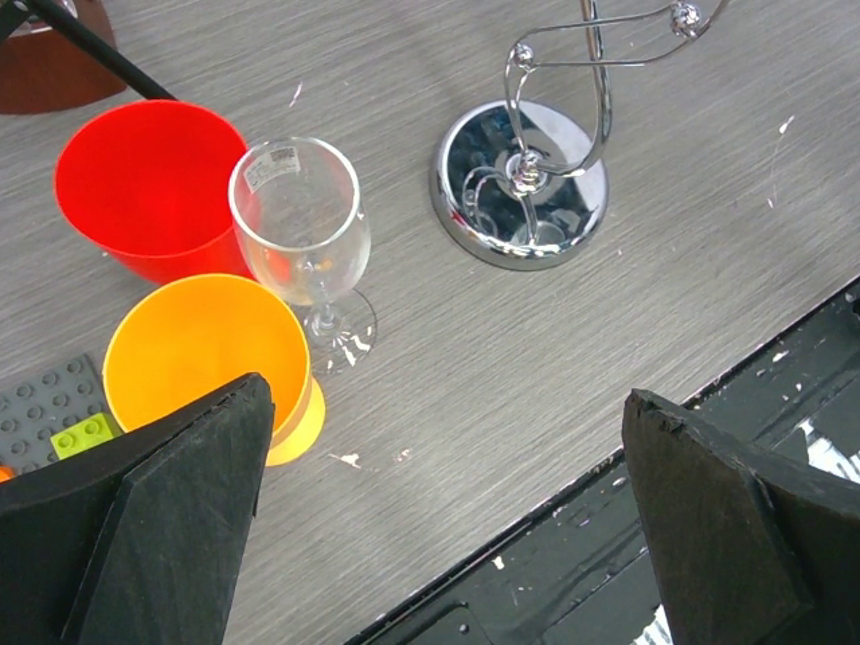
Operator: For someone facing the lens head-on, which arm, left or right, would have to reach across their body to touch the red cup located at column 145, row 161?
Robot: left
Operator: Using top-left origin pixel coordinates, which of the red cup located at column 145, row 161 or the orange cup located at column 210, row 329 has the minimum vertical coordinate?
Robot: the red cup
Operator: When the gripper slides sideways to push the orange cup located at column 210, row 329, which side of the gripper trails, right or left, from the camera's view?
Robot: right
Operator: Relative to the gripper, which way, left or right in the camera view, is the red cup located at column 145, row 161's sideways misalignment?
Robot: left
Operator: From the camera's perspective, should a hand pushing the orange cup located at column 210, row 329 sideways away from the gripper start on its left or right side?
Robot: right
